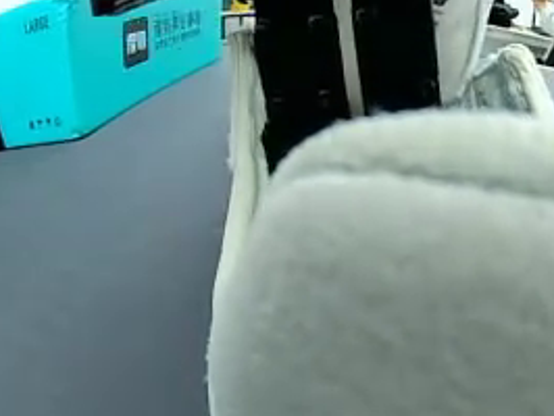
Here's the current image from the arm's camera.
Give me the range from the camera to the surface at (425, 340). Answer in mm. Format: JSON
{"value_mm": 37}
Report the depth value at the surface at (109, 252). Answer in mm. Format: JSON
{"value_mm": 240}
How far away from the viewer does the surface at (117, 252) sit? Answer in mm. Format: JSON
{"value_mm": 239}
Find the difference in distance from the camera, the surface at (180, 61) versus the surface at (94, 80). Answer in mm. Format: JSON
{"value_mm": 181}
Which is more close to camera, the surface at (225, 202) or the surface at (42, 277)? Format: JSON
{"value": "surface at (42, 277)"}
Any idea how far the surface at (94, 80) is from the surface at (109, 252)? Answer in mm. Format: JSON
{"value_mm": 272}
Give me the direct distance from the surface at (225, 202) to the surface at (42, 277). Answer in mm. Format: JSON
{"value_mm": 122}
